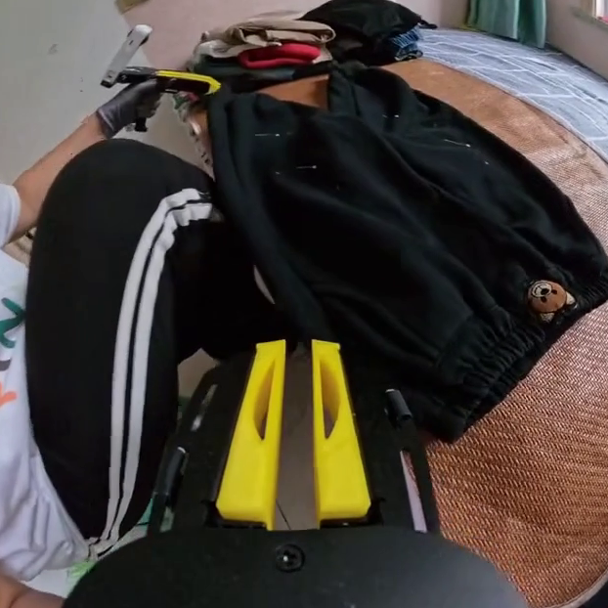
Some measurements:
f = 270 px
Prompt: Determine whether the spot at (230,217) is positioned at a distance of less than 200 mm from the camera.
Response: no

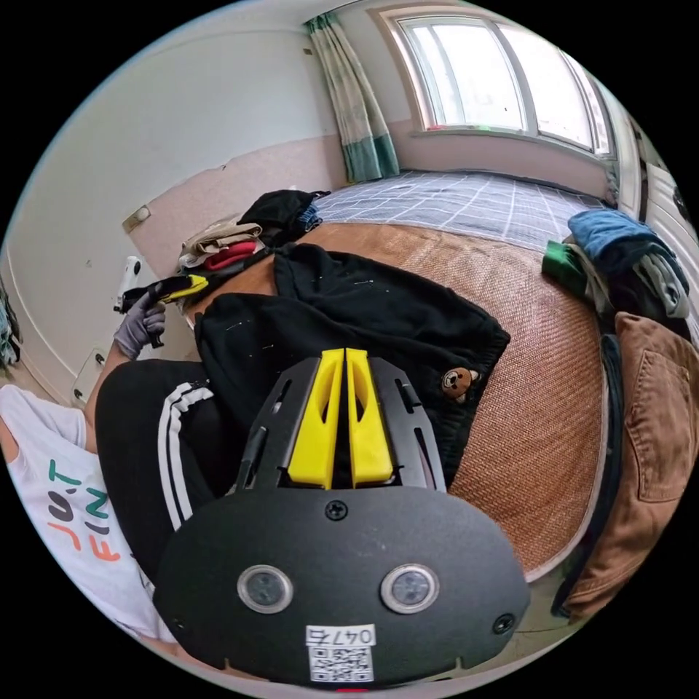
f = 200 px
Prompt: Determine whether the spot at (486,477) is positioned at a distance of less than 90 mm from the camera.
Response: no

